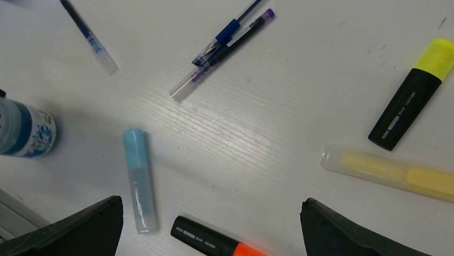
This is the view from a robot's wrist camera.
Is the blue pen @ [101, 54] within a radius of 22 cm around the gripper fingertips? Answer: no
